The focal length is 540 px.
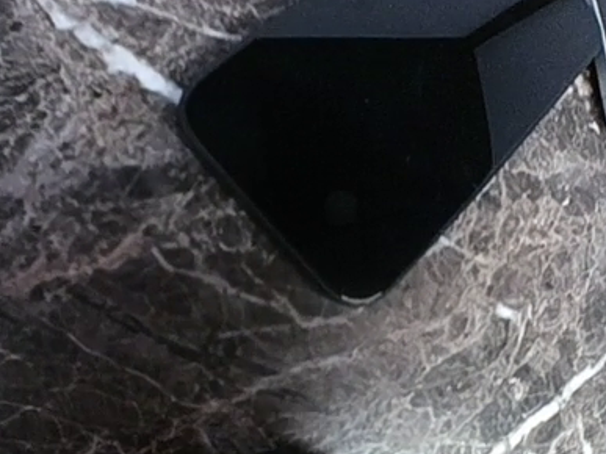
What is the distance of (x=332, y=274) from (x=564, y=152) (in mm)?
100

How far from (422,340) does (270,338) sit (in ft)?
0.144

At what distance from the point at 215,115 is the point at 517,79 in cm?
9.4

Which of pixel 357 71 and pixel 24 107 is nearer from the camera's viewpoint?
pixel 24 107

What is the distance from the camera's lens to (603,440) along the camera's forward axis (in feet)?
0.556

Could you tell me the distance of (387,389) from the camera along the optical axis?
14.0 centimetres

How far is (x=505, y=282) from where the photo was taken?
0.156 metres

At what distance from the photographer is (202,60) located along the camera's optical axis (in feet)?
0.426

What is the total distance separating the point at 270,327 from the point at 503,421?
0.083 m

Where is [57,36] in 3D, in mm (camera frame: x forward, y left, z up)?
(118, 59, 48)

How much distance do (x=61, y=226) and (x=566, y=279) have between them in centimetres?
15.3

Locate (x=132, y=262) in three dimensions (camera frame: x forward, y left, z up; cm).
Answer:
(12.0, 3.9, -0.8)

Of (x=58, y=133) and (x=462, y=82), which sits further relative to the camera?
(x=462, y=82)

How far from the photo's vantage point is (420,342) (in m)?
0.144

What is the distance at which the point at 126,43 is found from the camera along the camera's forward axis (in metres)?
0.124

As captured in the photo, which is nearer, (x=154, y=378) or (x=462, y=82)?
(x=154, y=378)

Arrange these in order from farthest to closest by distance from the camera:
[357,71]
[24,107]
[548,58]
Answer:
[548,58]
[357,71]
[24,107]

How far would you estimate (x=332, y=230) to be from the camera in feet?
0.426

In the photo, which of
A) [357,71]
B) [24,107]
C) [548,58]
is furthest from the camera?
[548,58]

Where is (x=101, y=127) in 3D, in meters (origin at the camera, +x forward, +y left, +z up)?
(0.120, 0.047, 0.024)

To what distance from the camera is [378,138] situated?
5.38 inches

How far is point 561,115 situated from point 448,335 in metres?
0.089

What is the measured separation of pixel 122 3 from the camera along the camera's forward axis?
4.88 inches
